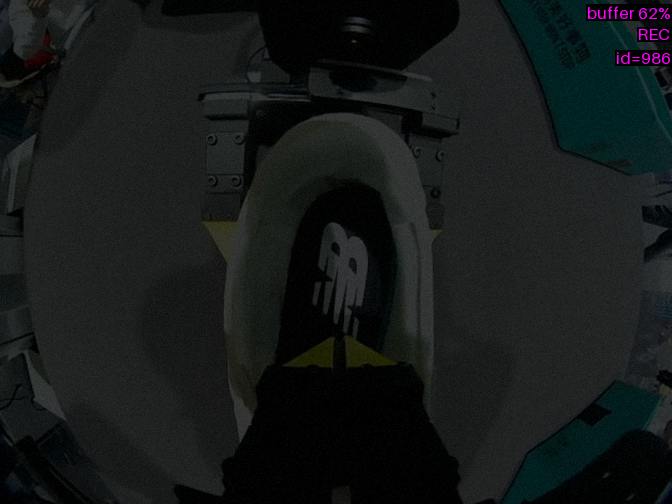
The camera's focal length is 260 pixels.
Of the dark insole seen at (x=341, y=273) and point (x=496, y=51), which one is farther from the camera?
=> Point (x=496, y=51) is further away.
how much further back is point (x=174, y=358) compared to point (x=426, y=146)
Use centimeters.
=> Point (x=174, y=358) is 3.9 cm farther back.
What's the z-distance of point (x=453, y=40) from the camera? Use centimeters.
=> Point (x=453, y=40) sits about 18.5 cm away.
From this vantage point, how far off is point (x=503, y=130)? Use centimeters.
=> 19.1 cm.
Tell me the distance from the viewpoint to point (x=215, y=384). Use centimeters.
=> I'd say 16.8 cm.
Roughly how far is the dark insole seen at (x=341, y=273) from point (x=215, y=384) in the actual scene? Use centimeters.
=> Close to 13.4 cm.
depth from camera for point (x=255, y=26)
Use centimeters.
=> About 16.4 cm.
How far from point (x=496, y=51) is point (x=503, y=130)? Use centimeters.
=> Roughly 11.3 cm.
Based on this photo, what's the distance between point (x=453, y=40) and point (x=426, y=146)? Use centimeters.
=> approx 18.4 cm
